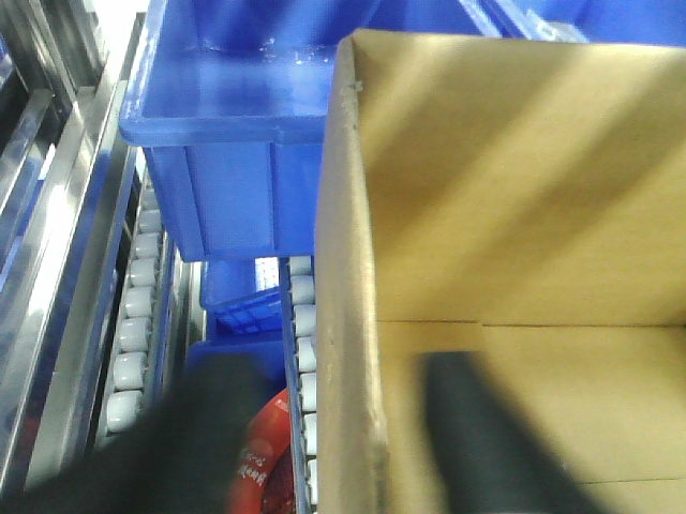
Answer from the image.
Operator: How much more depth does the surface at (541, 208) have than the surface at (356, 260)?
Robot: 0.174 metres.
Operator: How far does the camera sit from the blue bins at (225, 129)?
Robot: Looks like 0.408 metres.
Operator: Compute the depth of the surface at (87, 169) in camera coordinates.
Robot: Looks like 0.635 metres.
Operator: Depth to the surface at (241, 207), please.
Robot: It's about 0.483 metres away.
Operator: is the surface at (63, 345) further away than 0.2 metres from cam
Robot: yes
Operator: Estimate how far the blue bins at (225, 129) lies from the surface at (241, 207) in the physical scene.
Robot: approx 0.094 metres
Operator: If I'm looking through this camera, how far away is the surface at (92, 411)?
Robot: About 0.473 metres from the camera.
